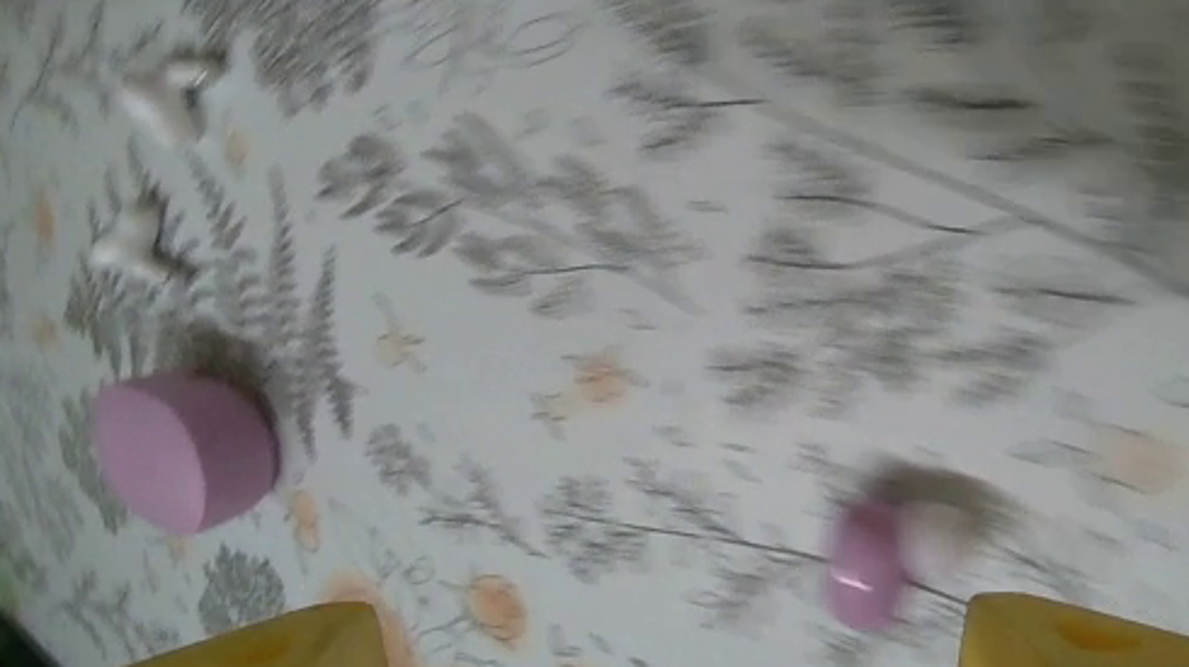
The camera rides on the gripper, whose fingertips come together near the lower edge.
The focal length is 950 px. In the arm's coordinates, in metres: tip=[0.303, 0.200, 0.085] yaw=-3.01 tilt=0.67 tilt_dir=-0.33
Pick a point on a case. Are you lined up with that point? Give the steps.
Case: at (183, 445)
Spot straight below the gripper: (933, 439)
Error right in the image ≈ -0.190 m
Error up in the image ≈ -0.028 m
Image right, in the arm's axes = (cos(yaw), sin(yaw)) = (cos(-3.01), sin(-3.01)) = (-0.991, -0.131)
Image up, in the arm's axes = (-sin(yaw), cos(yaw)) = (0.131, -0.991)
Move = error right × image right + error up × image up = -0.190 × (-0.991, -0.131) + (-0.028) × (0.131, -0.991) = (0.185, 0.053) m
New position = tip + move = (0.303, 0.200) + (0.185, 0.053) = (0.488, 0.253) m
Length of the move = √(0.185² + 0.053²) = 0.192 m
Lined up (within 0.02 m)? 0.192 ≥ 0.02, so no
